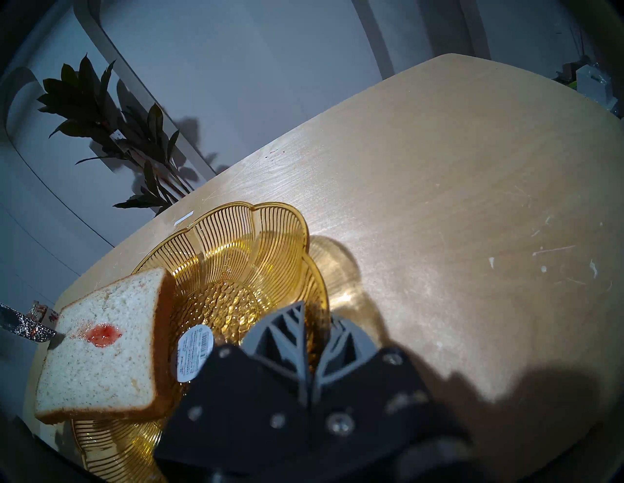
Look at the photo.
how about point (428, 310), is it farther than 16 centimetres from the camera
No
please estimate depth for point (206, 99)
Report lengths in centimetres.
142.4
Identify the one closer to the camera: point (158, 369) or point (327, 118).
point (158, 369)
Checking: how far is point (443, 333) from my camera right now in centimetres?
10.9
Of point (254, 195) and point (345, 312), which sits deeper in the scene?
point (254, 195)
